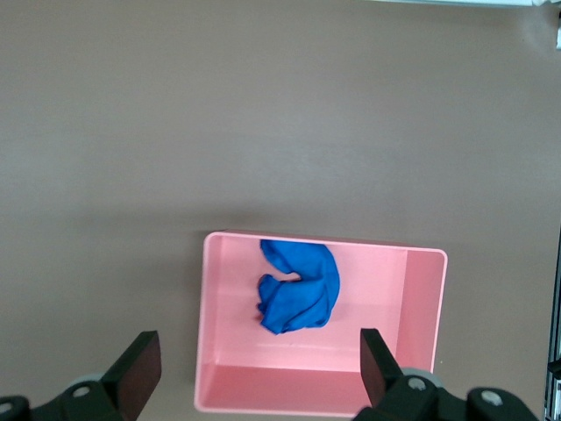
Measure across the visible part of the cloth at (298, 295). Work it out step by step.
True size ≈ 12.7 cm
Edges: (297, 329), (301, 243)
Apparent size = √((301 − 297)² + (329 − 243)²) = 86 px
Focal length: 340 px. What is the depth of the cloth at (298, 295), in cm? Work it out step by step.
Depth = focal length × true size / apparent size = 340 × 12.7 / 86 = 50.2 cm
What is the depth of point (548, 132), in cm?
55.3
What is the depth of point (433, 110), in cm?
53.9
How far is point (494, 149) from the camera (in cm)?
55.0
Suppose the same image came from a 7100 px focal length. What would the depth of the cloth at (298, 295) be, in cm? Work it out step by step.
Depth = focal length × true size / apparent size = 7100 × 12.7 / 86 = 1048.5 cm
